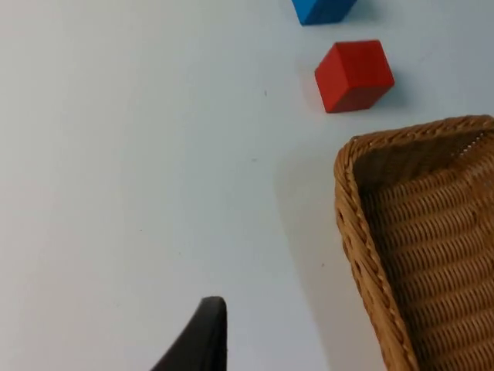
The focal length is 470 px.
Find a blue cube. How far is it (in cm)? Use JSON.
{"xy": [312, 11], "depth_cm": 48.3}
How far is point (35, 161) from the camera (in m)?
0.386
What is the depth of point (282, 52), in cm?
48.9
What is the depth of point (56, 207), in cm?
37.7
